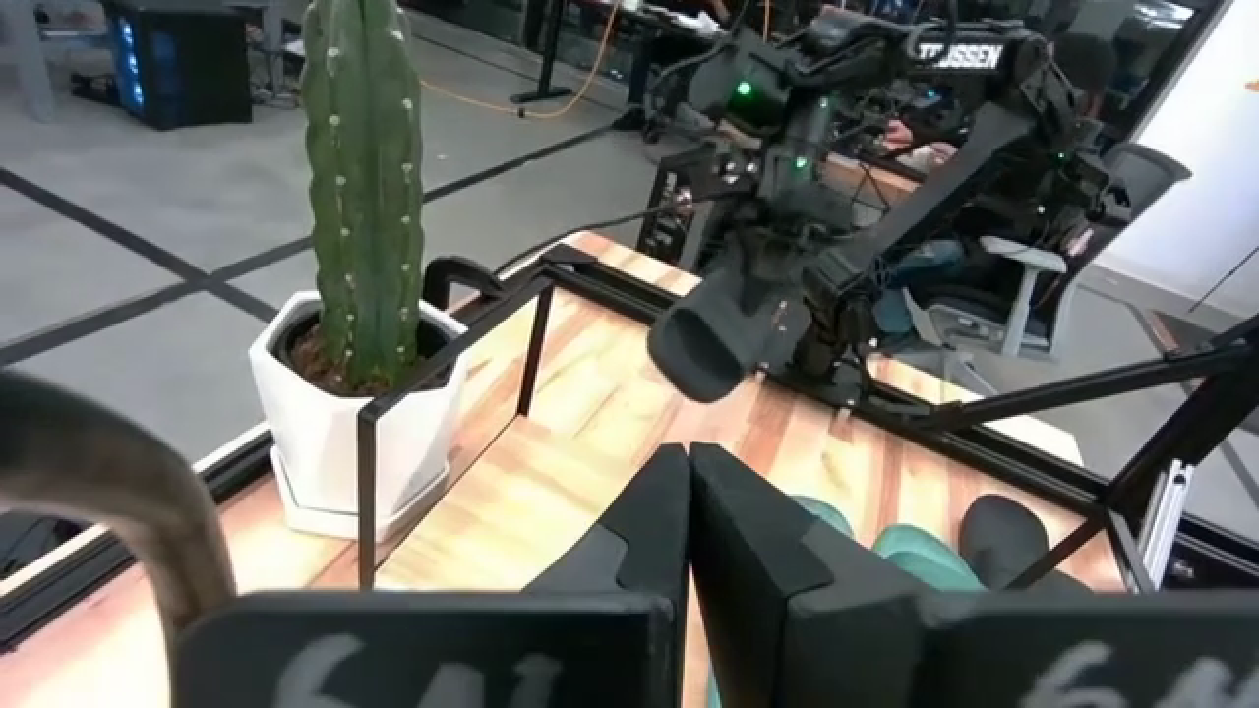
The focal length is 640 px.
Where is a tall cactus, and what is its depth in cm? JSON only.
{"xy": [360, 81], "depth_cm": 33.4}
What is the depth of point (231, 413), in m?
1.725
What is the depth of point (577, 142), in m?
4.570
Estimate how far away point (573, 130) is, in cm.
477.9
